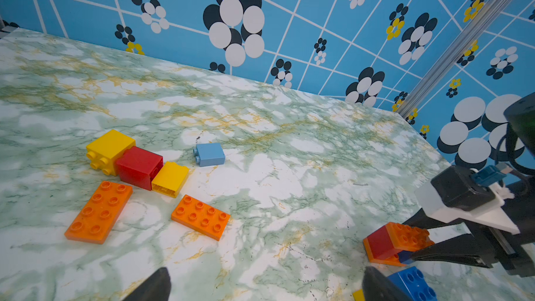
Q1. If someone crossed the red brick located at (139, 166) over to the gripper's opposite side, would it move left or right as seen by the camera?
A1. right

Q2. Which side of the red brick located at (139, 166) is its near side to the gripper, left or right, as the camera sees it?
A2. right

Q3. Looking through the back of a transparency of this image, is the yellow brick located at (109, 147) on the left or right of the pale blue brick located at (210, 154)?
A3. right

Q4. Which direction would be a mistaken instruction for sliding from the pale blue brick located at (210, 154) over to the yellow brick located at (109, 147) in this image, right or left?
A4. right

